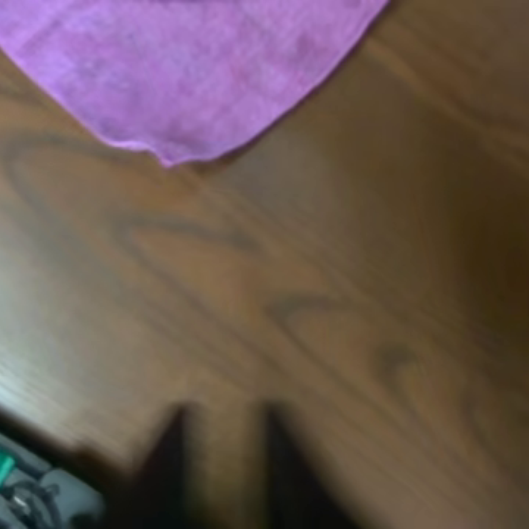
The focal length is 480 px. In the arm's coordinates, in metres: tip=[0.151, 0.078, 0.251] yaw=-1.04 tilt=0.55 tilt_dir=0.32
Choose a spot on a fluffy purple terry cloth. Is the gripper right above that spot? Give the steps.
Fluffy purple terry cloth: pixel (175, 74)
Spot straight below the gripper: (177, 347)
Error right in the image ≈ -0.006 m
Error up in the image ≈ 0.207 m
Image right, in the arm's axes = (cos(yaw), sin(yaw)) = (cos(-1.04), sin(-1.04)) = (0.506, -0.862)
Image up, in the arm's axes = (-sin(yaw), cos(yaw)) = (0.862, 0.506)
Move = error right * image right + error up * image up = -0.006 * (0.506, -0.862) + 0.207 * (0.862, 0.506) = (0.175, 0.110) m
Goal = tip + move = (0.151, 0.078) + (0.175, 0.110) = (0.326, 0.188) m
Distance to move = sqrt(0.175^2 + 0.110^2) = 0.207 m
Lined up (within 0.02 m)? 0.207 >= 0.02, so no
